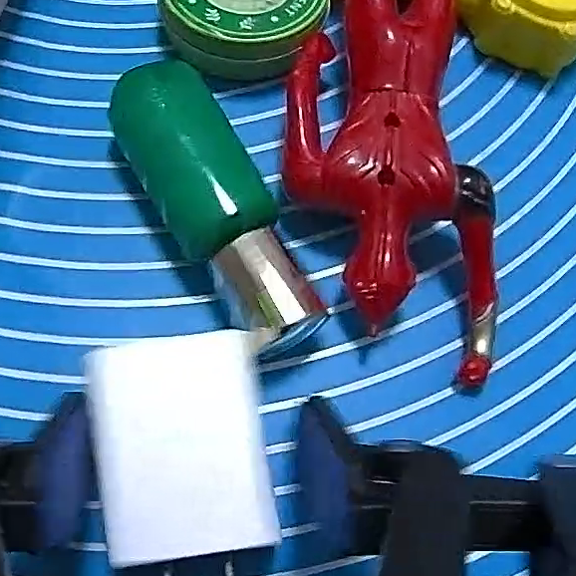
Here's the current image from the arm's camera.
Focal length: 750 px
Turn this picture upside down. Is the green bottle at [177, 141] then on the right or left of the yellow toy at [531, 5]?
right

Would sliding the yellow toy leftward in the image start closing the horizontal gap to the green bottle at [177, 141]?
yes

